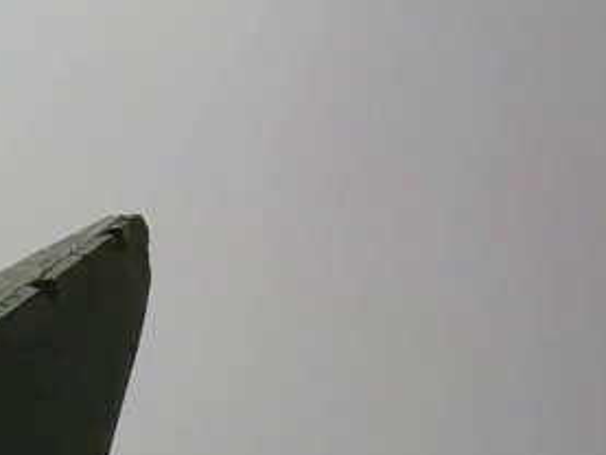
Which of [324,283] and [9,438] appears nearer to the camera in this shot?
[9,438]

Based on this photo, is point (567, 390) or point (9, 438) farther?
point (567, 390)

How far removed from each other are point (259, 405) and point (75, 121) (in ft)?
0.84

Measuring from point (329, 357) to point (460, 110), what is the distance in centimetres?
22.9

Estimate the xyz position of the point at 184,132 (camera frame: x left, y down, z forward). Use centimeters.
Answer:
(8.9, -7.5, 75.3)

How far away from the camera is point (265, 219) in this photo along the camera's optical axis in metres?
0.74

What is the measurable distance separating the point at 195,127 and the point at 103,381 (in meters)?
0.63

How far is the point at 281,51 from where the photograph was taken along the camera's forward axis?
77.4 cm

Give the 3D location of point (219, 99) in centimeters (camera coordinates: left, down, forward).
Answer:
(6.4, -10.2, 76.1)

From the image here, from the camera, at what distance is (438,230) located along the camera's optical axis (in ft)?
2.47

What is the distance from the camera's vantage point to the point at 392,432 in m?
0.71

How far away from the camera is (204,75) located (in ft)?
2.51

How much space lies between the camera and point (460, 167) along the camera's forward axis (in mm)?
765

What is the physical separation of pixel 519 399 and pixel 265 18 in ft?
1.20

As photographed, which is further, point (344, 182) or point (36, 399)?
point (344, 182)

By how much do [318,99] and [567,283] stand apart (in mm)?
250

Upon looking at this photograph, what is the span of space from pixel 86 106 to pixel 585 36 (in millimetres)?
423

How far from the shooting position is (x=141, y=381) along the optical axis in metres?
0.71

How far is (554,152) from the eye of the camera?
776 mm

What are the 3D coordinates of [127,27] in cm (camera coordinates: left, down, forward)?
(13.7, -16.1, 76.8)

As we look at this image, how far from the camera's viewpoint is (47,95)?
29.59 inches
